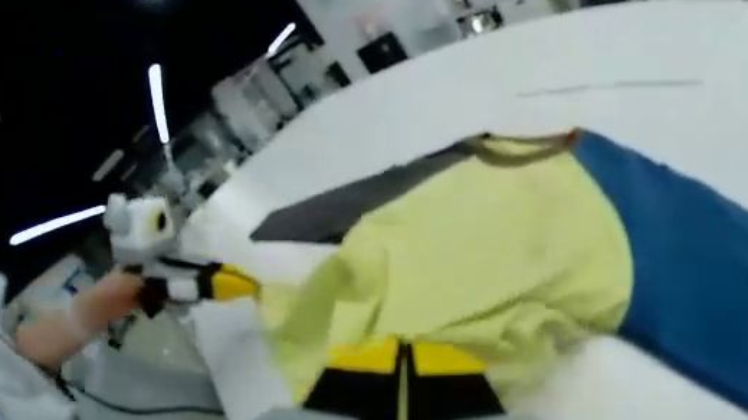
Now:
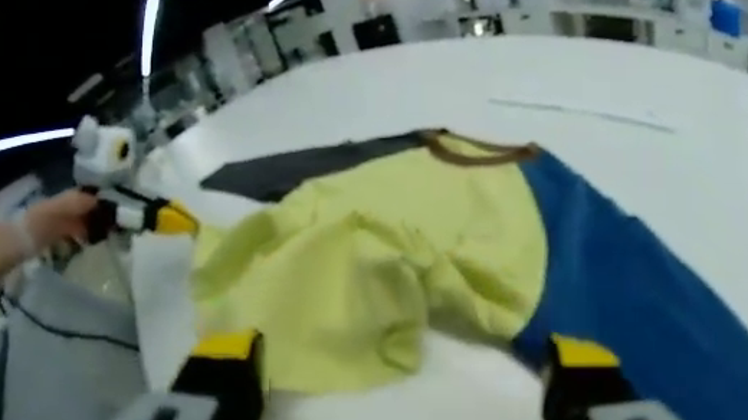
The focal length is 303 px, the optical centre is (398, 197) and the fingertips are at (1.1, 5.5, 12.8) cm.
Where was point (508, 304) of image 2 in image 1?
[605, 292]
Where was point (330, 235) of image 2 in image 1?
[405, 266]
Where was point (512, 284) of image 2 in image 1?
[602, 271]
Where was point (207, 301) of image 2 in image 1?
[292, 359]
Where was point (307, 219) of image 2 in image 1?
[378, 255]
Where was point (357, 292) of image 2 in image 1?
[454, 316]
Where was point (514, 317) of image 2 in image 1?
[614, 303]
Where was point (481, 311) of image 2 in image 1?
[581, 305]
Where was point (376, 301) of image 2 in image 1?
[476, 320]
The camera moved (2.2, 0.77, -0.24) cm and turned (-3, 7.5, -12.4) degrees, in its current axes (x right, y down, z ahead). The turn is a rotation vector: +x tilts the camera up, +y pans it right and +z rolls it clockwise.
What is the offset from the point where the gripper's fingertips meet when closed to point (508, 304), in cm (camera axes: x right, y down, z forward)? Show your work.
Same point in image 1: (605, 292)
Lens distortion: too large to triangulate
Estimated depth ~ 16.3 cm
Right of the camera ~ 6.5 cm
Down from the camera ~ 6.3 cm
Offset = (right, down, depth) - fingertips = (6.5, 6.3, 16.3) - (1.1, 5.5, 12.8) = (5.4, 0.8, 3.5) cm
Would the fingertips close on that exact spot? no
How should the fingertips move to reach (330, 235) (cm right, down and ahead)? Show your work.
Same point in image 1: (405, 266)
Lens distortion: too large to triangulate
Estimated depth ~ 20.2 cm
Right of the camera = (x - centre x) * depth / focal length = (330 - 398) * 20.2 / 303 = -4.5 cm
Down from the camera = (y - centre y) * depth / focal length = (235 - 197) * 20.2 / 303 = 2.5 cm
Offset = (right, down, depth) - fingertips = (-4.5, 2.5, 20.2) - (1.1, 5.5, 12.8) = (-5.6, -3.0, 7.4) cm
Would the fingertips close on that exact spot? no
